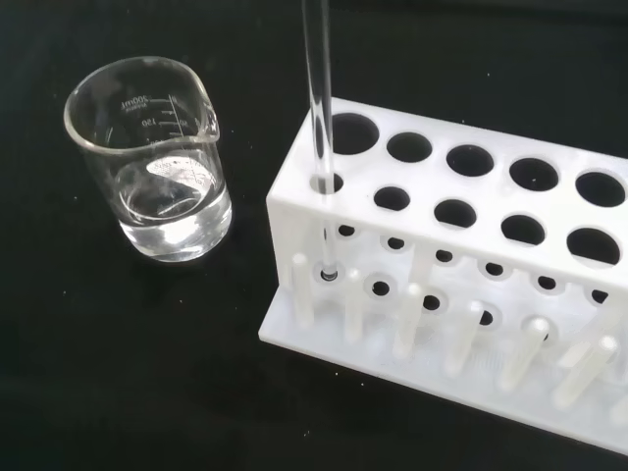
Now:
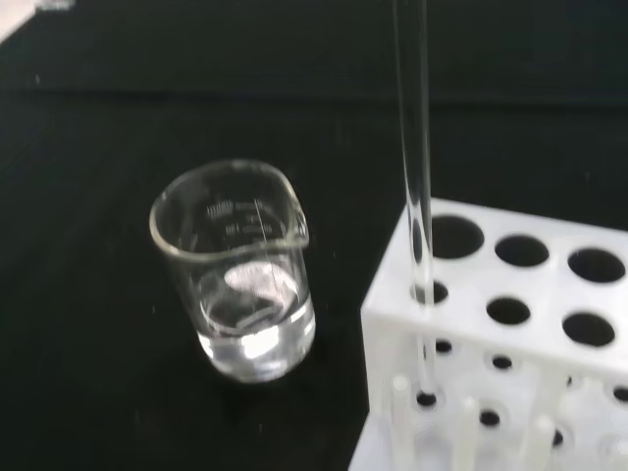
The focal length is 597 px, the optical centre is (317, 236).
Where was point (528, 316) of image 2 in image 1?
[407, 204]
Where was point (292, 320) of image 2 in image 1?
[209, 208]
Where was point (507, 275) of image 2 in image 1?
[394, 169]
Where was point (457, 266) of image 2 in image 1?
[353, 161]
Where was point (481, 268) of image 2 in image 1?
[373, 162]
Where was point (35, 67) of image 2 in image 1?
out of view
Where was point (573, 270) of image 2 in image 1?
[449, 165]
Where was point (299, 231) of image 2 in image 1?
[211, 128]
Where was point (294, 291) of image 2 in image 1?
[211, 182]
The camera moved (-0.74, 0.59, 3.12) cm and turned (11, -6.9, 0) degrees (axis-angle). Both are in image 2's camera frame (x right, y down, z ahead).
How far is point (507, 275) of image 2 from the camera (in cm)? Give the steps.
In image 1: (394, 169)
Lens distortion: small
Without the rotation = (394, 169) rotated by (-11, 6.9, 0) degrees = (468, 284)
Disparity in x = 468 - 507 = -39 px
Pixels from centre = 468 - 317 = 151 px
Depth = (focal length * move right - pixels from centre * move ahead) / disparity = (597 * (-0.74) - 151 * 3.12) / (-39) = (-441.78 - 471.12) / (-39) = -912.9 / (-39) = 23.4 cm
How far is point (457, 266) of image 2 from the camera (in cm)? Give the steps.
In image 1: (353, 161)
Lens distortion: small
Without the rotation = (353, 161) rotated by (-11, 6.9, 0) degrees = (426, 276)
Disparity in x = 426 - 457 = -31 px
Pixels from centre = 426 - 317 = 109 px
Depth = (focal length * move right - pixels from centre * move ahead) / disparity = (597 * (-0.74) - 109 * 3.12) / (-31) = (-441.78 - 340.08) / (-31) = -781.86 / (-31) = 25.2 cm
